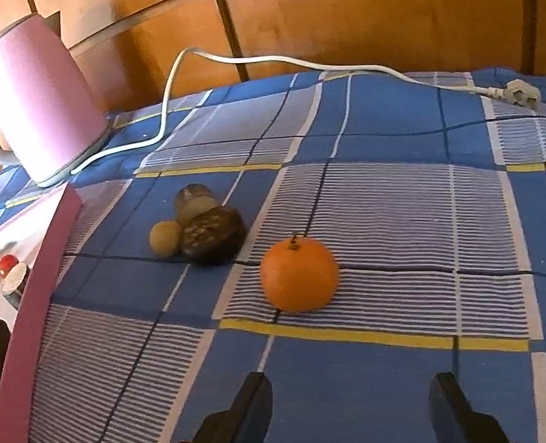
I'd like the distance from the camera to the blue checked cloth located at (x=540, y=233).

Approx. 18.6 centimeters.

I'd like the distance from the camera to the loose orange located at (x=300, y=273).

Approx. 17.9 centimeters.

I'd like the distance from the camera to the surface at (x=312, y=360).

Approx. 16.9 centimeters.

I'd like the distance from the camera to the surface at (x=129, y=30).

Approx. 51.4 centimeters.

I'd like the distance from the camera to the surface at (x=415, y=395).

Approx. 13.9 centimeters.

I'd like the distance from the camera to the surface at (x=467, y=67).

Approx. 40.4 centimeters.

